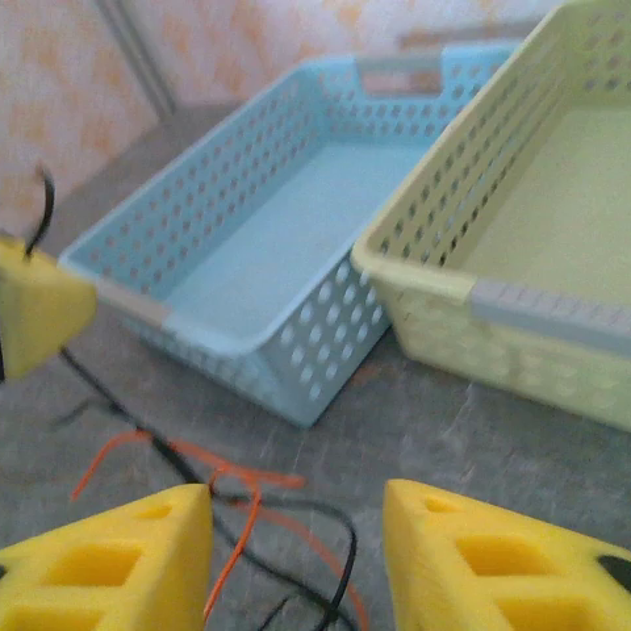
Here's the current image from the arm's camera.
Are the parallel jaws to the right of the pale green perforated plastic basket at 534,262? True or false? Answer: false
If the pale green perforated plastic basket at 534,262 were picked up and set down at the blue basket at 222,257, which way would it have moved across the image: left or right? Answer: left
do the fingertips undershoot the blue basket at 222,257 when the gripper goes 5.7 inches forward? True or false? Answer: true
